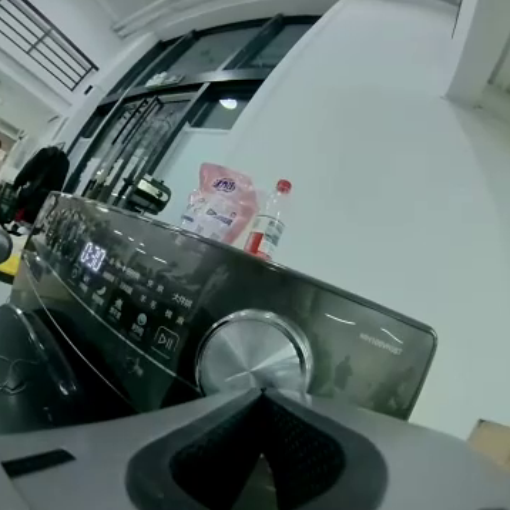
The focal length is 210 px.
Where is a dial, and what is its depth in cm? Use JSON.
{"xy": [255, 348], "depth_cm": 12.3}
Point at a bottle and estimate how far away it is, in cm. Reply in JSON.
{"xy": [268, 228], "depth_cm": 41.2}
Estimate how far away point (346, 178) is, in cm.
90.3
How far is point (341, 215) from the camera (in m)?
0.886
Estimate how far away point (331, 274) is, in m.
0.862
